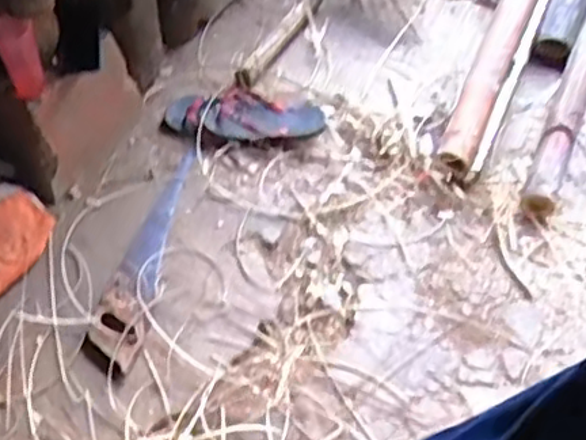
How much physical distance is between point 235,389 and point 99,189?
1.651 feet

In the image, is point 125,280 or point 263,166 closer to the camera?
point 125,280

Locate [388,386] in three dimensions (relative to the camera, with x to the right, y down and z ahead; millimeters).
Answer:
(169, 300, 1448)

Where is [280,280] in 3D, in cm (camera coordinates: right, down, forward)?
(-2.8, 12.0, 157.8)

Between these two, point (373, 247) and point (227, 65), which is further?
point (227, 65)

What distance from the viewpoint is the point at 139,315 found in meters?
1.46

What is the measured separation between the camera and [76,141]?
155.3 centimetres

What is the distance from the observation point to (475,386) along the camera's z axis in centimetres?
146.3

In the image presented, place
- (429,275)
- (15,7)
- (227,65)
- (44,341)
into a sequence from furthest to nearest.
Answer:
(227,65)
(429,275)
(44,341)
(15,7)

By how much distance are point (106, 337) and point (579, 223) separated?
953mm

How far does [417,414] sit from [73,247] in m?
0.72

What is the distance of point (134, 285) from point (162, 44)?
542 millimetres

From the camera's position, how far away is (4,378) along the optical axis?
4.525ft

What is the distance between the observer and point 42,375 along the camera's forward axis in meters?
1.40

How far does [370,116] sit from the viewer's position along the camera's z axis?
1.75 metres

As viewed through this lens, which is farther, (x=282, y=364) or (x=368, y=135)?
(x=368, y=135)

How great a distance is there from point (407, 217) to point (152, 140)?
55.2cm

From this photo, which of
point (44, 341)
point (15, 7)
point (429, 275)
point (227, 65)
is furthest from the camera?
point (227, 65)

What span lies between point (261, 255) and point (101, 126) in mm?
417

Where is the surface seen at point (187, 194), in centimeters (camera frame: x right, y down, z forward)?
(-21.5, -5.1, 161.1)

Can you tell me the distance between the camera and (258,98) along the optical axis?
67.23 inches

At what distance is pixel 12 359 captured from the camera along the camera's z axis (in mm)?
1397

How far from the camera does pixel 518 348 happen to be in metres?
1.51
